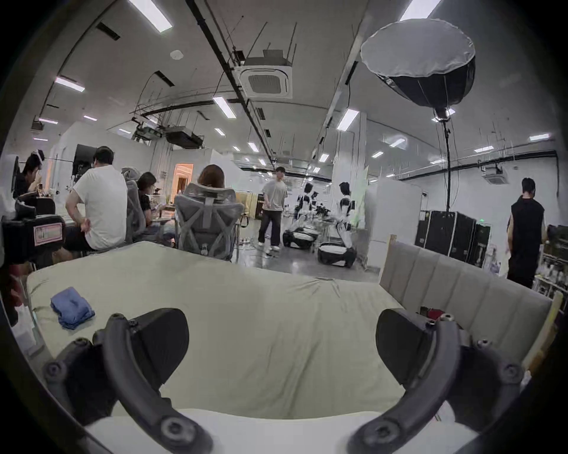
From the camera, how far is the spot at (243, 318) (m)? 0.6 m
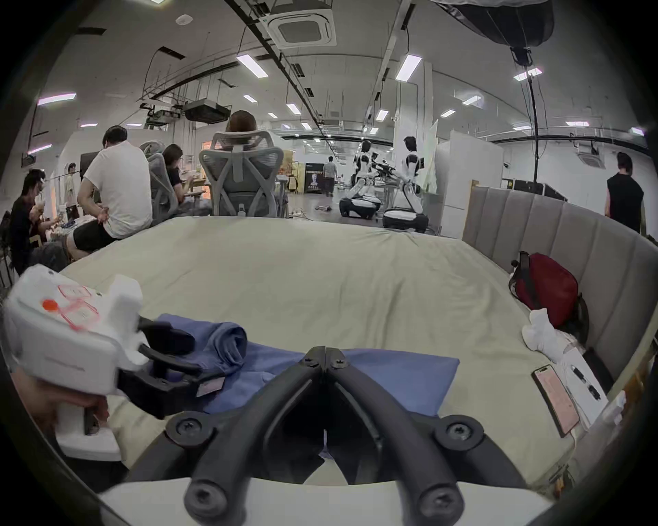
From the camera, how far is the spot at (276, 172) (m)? 1.1 m
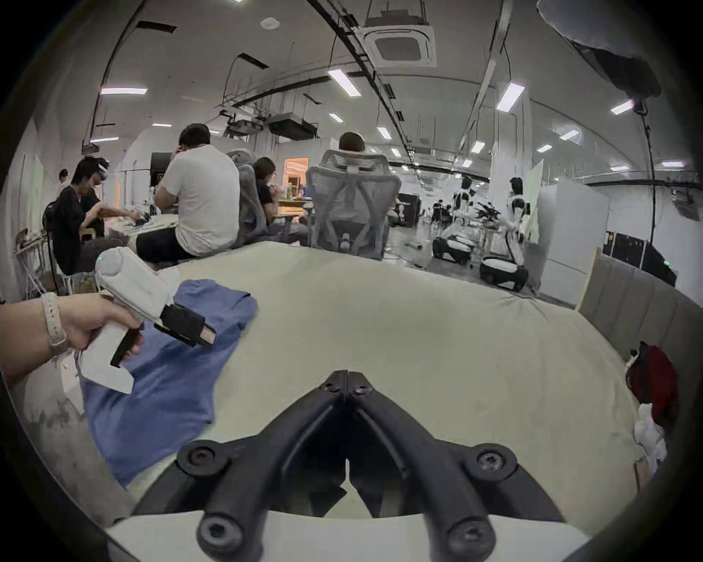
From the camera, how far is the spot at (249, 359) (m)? 0.3 m
